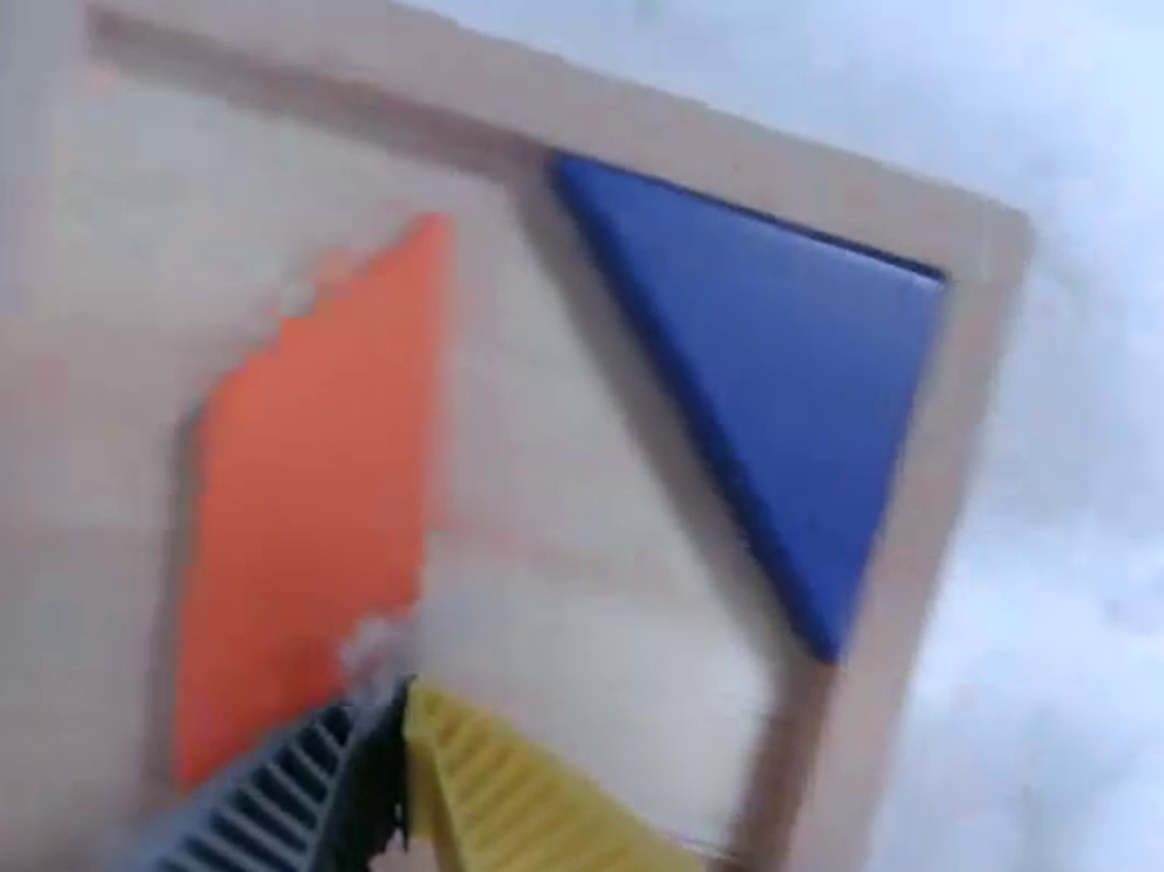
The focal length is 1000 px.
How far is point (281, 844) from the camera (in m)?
0.096
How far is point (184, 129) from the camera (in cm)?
11.6
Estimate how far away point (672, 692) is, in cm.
12.8
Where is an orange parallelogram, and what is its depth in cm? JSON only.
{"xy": [314, 508], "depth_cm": 12.1}
